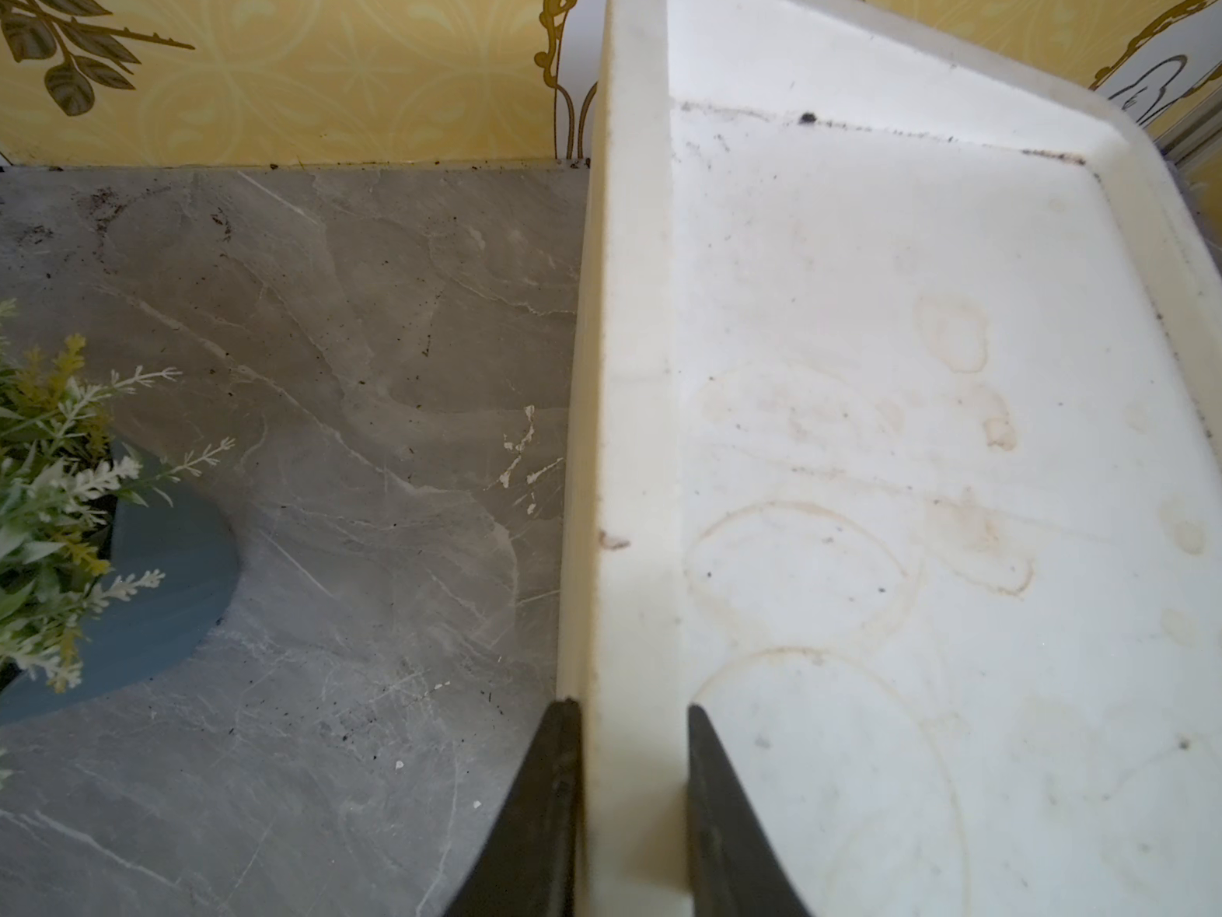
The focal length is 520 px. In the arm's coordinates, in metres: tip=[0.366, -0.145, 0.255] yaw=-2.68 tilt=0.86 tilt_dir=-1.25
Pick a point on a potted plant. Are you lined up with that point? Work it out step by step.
Potted plant: pixel (9, 537)
Spot straight below the gripper: (614, 735)
Gap right in the picture ~ -0.181 m
Gap up in the picture ~ 0.047 m
Picture right, in the arm's axes = (cos(yaw), sin(yaw)) = (cos(-2.68), sin(-2.68)) = (-0.895, -0.445)
Picture up, in the arm's axes = (-sin(yaw), cos(yaw)) = (0.445, -0.895)
Move = gap right * picture right + gap up * picture up = -0.181 * (-0.895, -0.445) + 0.047 * (0.445, -0.895) = (0.183, 0.038) m
Goal = tip + move = (0.366, -0.145) + (0.183, 0.038) = (0.549, -0.107) m
Length of the move = sqrt(0.183**2 + 0.038**2) = 0.187 m
Lined up (within 0.02 m)? 0.187 >= 0.02, so no
